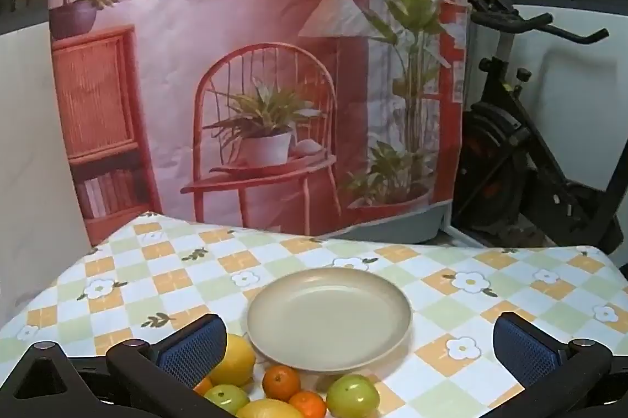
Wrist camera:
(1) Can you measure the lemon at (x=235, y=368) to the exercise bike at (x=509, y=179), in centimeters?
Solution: 126.9 cm.
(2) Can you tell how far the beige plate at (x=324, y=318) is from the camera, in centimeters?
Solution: 50.3 cm.
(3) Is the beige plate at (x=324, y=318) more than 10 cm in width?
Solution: Yep.
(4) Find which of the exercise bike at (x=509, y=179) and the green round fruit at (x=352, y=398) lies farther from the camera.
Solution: The exercise bike.
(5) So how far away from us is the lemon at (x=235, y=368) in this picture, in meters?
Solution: 0.376 m.
